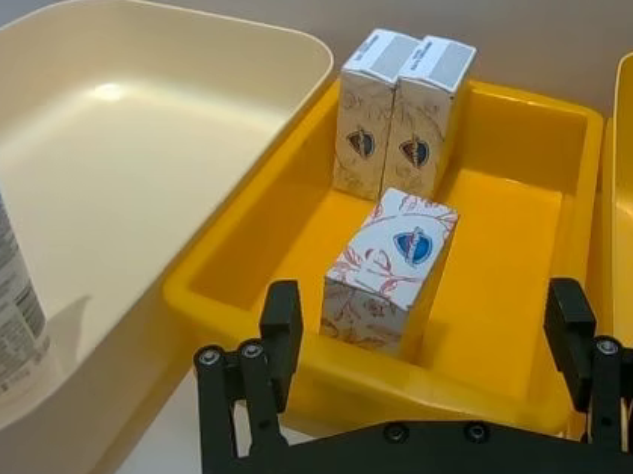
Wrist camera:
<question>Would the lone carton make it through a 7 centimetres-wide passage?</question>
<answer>Yes</answer>
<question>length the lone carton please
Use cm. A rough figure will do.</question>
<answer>7</answer>
